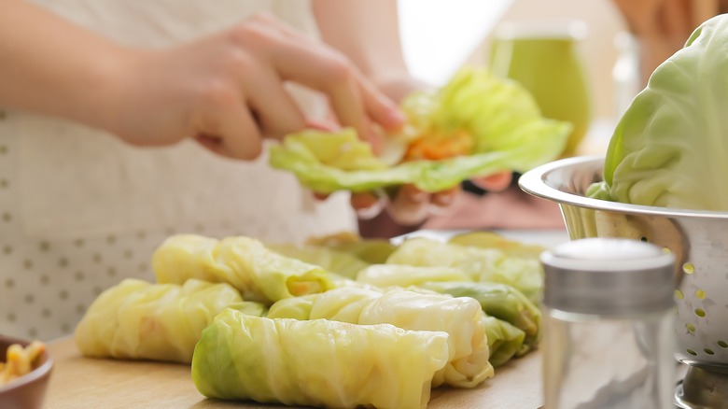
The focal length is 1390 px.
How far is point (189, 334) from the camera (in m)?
0.619
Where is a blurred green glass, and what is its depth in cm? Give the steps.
Position in the image: (547, 70)
Opposite edges: (513, 22), (587, 130)
Span in the image = sqrt((587 - 513)^2 + (130 - 22)^2) = 131 px
Physical span ≈ 10.0 cm
Distance from the camera = focal length * physical span / span in the image = 1390 * 10.0 / 131 = 106.1 cm
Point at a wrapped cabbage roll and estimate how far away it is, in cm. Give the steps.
Position in the image: (407, 317)
Opposite edges: (273, 304), (487, 345)
Span in the image = sqrt((487 - 273)^2 + (345 - 304)^2) = 218 px
Physical span ≈ 9.2 cm
Distance from the camera = focal length * physical span / span in the image = 1390 * 9.2 / 218 = 58.7 cm
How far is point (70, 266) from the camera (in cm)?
82.1
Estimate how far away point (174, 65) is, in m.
0.761
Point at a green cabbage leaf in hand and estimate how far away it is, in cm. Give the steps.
Position in the image: (432, 141)
Opposite edges: (275, 166), (569, 124)
Span in the image = sqrt((569 - 275)^2 + (166 - 124)^2) = 297 px
Physical span ≈ 17.7 cm
Distance from the camera = focal length * physical span / span in the image = 1390 * 17.7 / 297 = 82.8 cm
